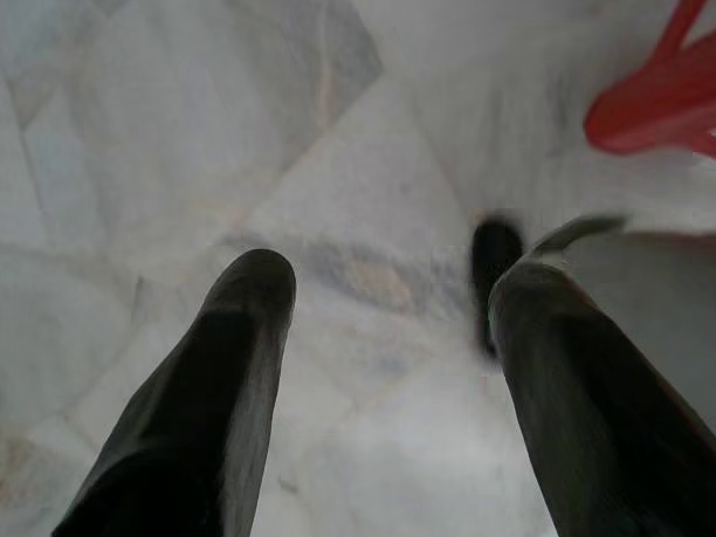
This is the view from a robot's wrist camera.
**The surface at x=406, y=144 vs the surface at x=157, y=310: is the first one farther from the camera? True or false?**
False.

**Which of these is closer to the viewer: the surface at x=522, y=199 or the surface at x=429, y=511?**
The surface at x=522, y=199.

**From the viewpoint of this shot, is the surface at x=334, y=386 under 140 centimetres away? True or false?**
True.

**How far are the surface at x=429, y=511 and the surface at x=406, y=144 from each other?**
Roughly 54.1 centimetres.

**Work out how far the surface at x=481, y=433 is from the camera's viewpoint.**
Roughly 67.5 centimetres.

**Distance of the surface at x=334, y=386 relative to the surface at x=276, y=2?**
Roughly 53.8 centimetres.

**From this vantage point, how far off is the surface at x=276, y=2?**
Roughly 62.3 centimetres.

